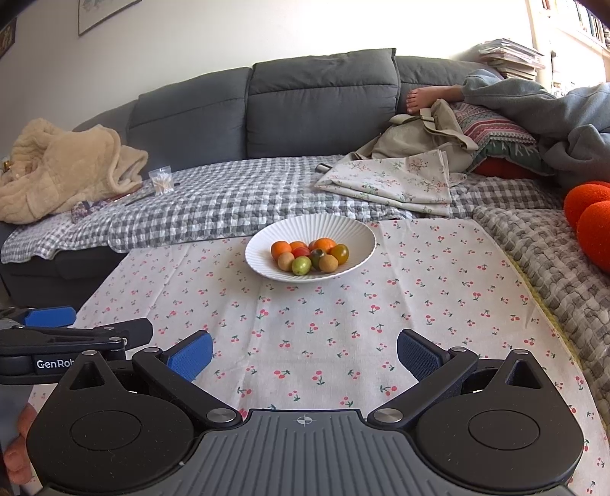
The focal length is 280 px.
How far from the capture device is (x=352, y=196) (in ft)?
1.99

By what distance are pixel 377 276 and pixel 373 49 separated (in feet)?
3.38

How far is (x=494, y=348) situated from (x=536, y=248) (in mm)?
212

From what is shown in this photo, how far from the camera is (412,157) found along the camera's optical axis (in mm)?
687

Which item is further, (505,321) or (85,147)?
(85,147)

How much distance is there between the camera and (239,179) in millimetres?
798

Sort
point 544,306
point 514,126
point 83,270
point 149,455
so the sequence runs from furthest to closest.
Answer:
point 83,270 → point 514,126 → point 544,306 → point 149,455

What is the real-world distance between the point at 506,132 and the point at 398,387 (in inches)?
26.86

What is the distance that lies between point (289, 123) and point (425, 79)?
580mm

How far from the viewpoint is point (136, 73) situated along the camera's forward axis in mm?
1087

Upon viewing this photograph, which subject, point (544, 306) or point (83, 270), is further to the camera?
point (83, 270)

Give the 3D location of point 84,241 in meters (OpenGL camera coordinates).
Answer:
(-0.665, 0.067, -0.666)

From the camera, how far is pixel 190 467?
0.04 metres

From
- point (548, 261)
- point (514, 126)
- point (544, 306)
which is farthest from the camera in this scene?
point (514, 126)

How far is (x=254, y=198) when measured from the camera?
2.079ft

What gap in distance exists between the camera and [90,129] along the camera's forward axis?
0.98 m

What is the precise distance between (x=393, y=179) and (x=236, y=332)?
1.721 ft

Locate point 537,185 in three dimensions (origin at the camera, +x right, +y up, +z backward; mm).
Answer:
(625, 212, -556)

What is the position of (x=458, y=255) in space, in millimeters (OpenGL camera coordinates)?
(267, 16, -446)

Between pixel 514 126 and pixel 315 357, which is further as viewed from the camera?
pixel 514 126

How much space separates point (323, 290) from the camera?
0.43 m

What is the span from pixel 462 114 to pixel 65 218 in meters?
1.51

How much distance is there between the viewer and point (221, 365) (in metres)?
0.32
